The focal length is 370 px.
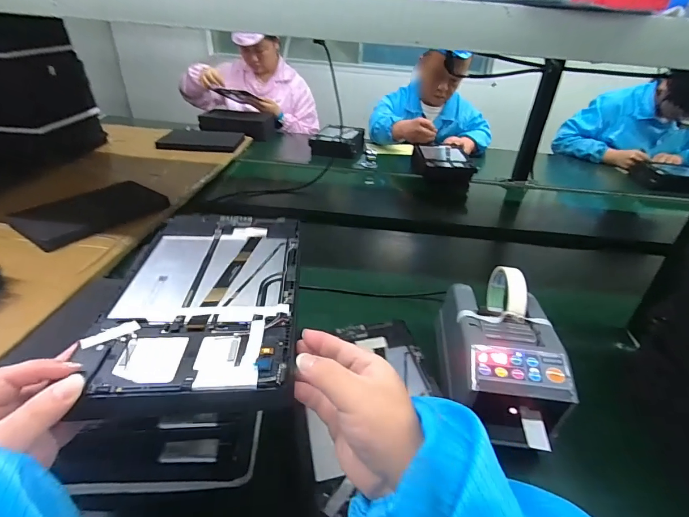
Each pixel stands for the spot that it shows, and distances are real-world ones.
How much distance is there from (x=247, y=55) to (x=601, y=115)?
1.425 m

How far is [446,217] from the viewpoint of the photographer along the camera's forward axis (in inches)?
51.33

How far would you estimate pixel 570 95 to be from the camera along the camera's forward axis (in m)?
1.426

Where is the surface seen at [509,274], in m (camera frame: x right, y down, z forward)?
(0.212, 0.019, 0.463)

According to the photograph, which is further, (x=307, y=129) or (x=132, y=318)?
(x=307, y=129)

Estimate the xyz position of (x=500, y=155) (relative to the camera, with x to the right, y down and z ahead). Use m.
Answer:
(0.640, -0.425, 1.450)

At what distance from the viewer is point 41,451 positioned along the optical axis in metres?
0.266

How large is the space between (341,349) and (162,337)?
136 millimetres

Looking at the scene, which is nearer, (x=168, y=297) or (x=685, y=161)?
(x=168, y=297)

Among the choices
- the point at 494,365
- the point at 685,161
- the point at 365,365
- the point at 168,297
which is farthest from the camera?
the point at 685,161

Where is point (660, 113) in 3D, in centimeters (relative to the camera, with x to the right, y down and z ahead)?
(125.0, -57.5, 135.2)

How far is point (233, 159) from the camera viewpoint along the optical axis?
113.9 cm

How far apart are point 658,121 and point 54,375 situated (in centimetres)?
193.4

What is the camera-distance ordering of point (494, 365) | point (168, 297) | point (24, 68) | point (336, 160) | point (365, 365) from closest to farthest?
point (365, 365) → point (168, 297) → point (494, 365) → point (24, 68) → point (336, 160)

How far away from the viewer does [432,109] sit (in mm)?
1388

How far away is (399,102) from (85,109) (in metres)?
1.026

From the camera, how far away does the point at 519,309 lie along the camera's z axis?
445mm

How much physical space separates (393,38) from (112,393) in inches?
17.15

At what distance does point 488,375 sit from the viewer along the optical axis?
0.381 meters

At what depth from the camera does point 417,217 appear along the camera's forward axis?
1382 millimetres

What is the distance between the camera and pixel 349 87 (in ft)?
6.480

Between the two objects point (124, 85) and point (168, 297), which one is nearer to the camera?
point (168, 297)

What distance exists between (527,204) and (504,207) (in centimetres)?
153.2
